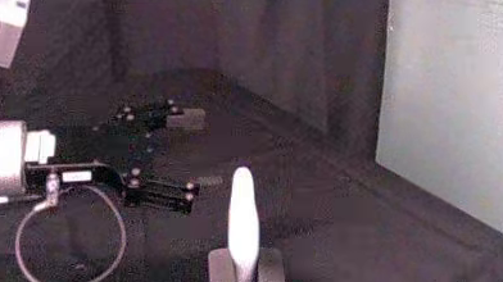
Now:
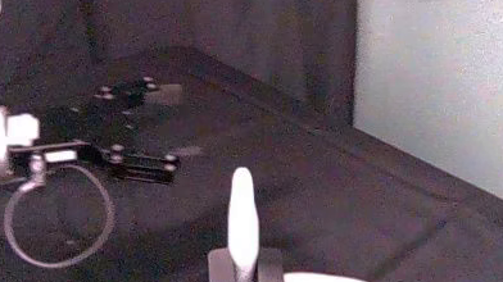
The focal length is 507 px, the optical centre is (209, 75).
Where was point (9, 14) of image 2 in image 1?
[34, 27]
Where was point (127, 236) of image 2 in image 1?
[140, 264]
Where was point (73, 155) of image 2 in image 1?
[90, 176]
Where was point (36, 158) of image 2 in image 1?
[52, 177]
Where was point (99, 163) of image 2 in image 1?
[116, 186]
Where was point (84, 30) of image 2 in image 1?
[107, 46]
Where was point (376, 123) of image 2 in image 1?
[400, 160]
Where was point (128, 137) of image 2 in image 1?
[148, 161]
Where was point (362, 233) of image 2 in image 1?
[386, 280]
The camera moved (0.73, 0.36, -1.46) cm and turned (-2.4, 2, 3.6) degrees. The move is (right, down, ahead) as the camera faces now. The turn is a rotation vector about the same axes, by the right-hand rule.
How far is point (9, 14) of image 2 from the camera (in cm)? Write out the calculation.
In image 1: (34, 27)
Lens distortion: small
With the camera's turn undone = (34, 27) rotated by (2.4, -2, -3.6) degrees = (10, 17)
Parallax in y = 17 - 14 = 3 px, too small to triangulate
Depth ≈ 81.5 cm
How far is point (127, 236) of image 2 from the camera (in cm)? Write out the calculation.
In image 1: (140, 264)
Lens distortion: small
With the camera's turn undone = (140, 264) rotated by (2.4, -2, -3.6) degrees = (134, 245)
Parallax in y = 245 - 236 = 9 px, too small to triangulate
Depth ≈ 47.4 cm
